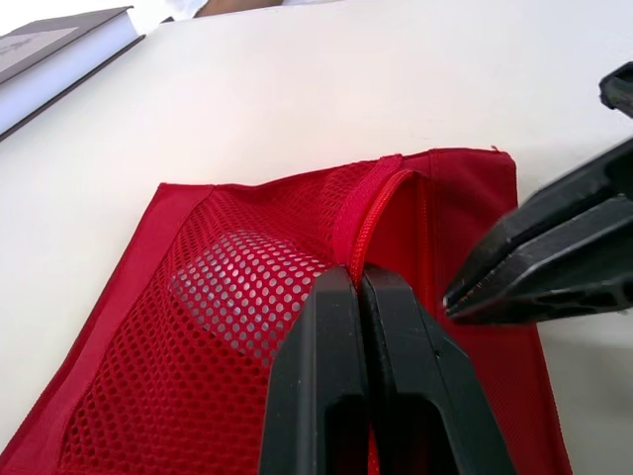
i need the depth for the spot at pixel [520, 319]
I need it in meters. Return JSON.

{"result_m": 0.105}

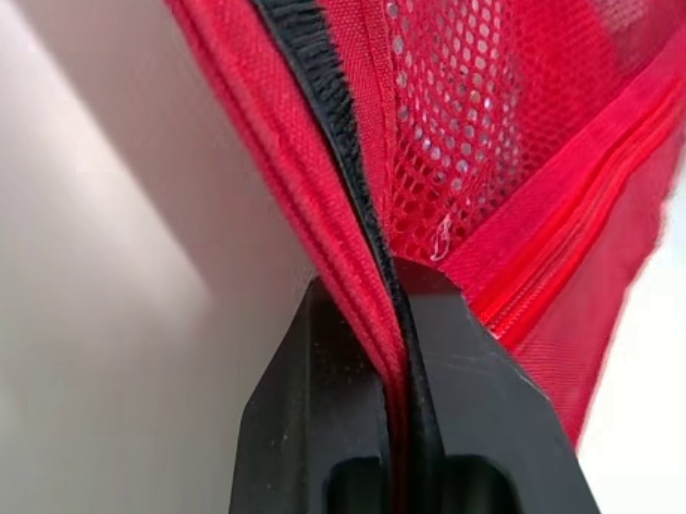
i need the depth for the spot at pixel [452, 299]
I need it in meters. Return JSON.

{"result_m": 0.071}

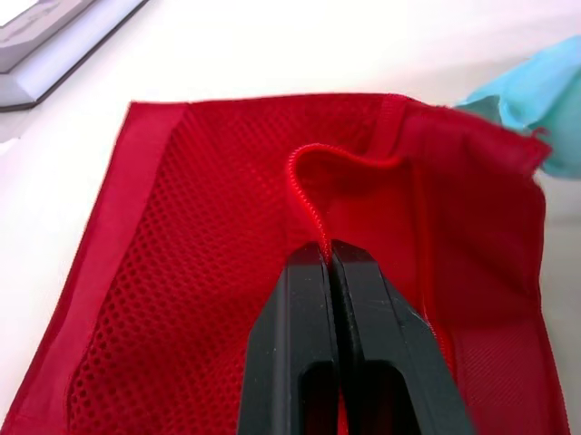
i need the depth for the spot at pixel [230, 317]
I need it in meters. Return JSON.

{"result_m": 0.107}

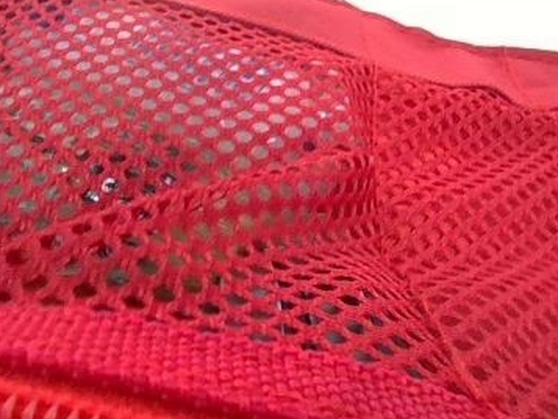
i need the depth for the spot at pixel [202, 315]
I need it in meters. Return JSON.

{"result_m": 0.073}

